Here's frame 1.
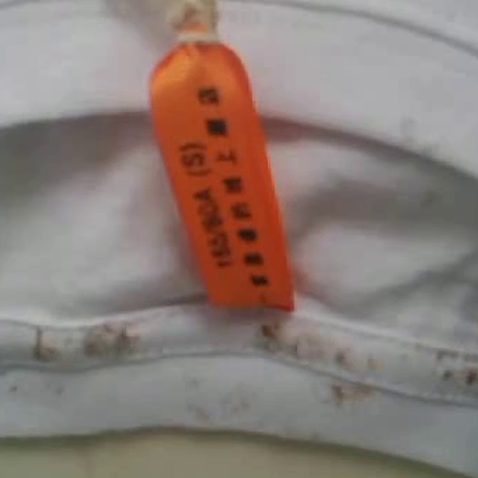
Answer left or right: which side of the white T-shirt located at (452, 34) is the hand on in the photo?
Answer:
left
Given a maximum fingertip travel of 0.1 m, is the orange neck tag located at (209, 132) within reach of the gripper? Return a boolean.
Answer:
True
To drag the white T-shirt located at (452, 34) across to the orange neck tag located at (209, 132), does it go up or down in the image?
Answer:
down
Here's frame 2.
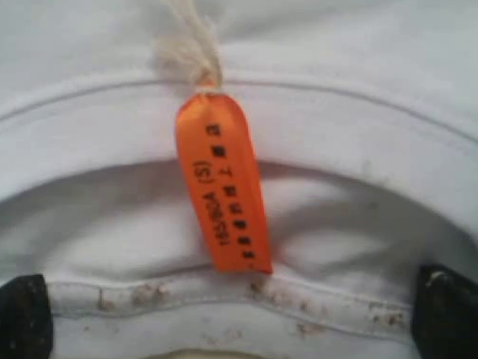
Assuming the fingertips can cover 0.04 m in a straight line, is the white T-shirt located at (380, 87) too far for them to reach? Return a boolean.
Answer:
True
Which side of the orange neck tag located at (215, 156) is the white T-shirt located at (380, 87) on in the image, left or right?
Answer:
right
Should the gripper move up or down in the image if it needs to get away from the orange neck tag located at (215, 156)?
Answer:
down
